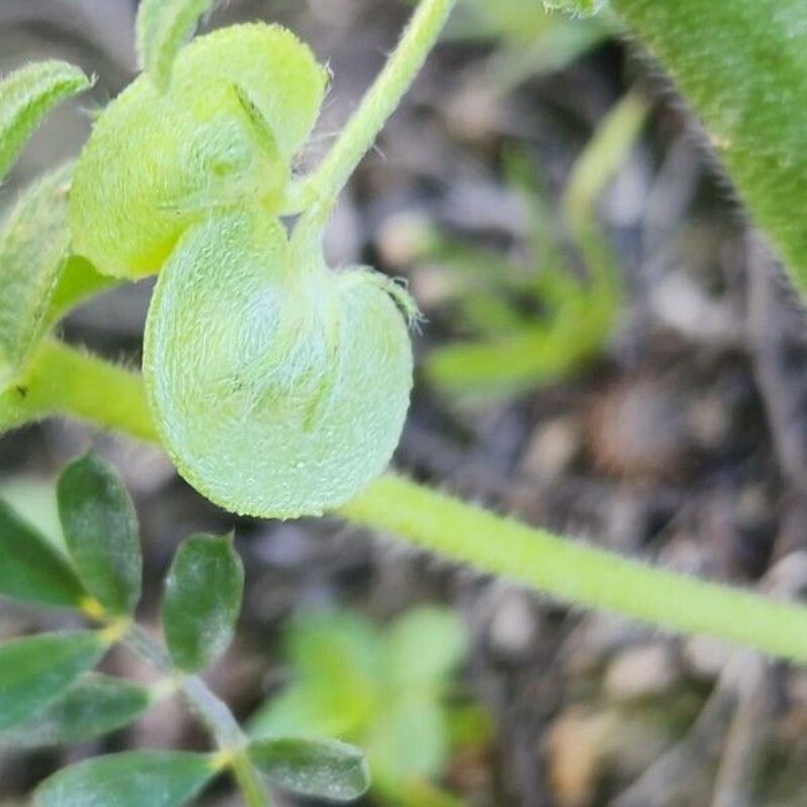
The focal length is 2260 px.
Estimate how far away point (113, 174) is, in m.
0.091
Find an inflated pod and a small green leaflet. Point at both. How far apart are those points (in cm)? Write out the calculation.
Inflated pod: pixel (273, 367), depth ≈ 9.3 cm
Small green leaflet: pixel (101, 533), depth ≈ 10.5 cm
Difference in the image plane ≈ 1.1 cm
Depth difference = 10.5 − 9.3 = 1.2 cm
Distance = √(difference in the image plane² + depth difference²) = √(1.1² + 1.2²) = 1.6 cm
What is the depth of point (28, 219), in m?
0.094
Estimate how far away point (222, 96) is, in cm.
9.2
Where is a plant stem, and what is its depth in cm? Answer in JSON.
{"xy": [207, 716], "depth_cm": 10.7}
